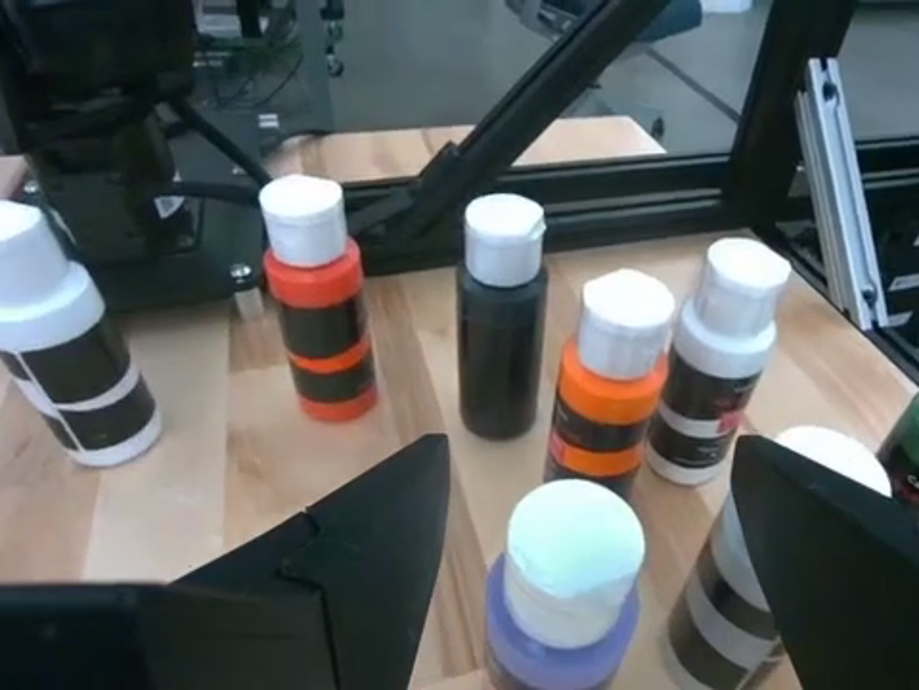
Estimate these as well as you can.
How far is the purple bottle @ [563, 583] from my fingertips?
2.5 cm
